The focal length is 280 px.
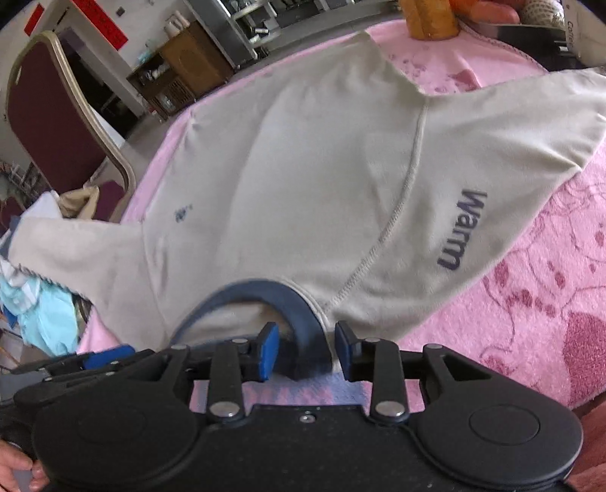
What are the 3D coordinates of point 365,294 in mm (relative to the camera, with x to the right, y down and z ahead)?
(40, 23, 198)

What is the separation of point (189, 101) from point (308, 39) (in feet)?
3.794

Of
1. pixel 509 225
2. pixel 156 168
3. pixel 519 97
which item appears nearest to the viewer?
pixel 509 225

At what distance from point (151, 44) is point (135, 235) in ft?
8.628

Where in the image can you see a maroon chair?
[49,125]

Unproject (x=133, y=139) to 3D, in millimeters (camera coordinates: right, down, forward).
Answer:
(-2051, -1447, 2615)

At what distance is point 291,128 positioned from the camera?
350 mm

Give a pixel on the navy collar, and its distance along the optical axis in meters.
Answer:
(299, 302), 0.200 meters

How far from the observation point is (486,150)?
207 mm

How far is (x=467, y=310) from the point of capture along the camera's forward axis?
166 millimetres

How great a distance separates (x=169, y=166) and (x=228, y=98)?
20.1cm

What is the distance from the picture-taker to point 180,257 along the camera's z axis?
317mm

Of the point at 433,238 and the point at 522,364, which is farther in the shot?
the point at 433,238

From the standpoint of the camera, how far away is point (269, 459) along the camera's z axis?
0.043 m

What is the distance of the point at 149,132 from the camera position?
2.348 meters

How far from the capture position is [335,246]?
0.229 m

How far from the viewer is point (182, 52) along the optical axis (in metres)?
1.616

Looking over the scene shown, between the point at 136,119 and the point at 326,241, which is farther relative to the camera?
the point at 136,119

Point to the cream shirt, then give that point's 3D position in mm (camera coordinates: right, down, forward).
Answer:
(303,170), at (-7, -99, 293)

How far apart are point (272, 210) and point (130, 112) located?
413.3 centimetres
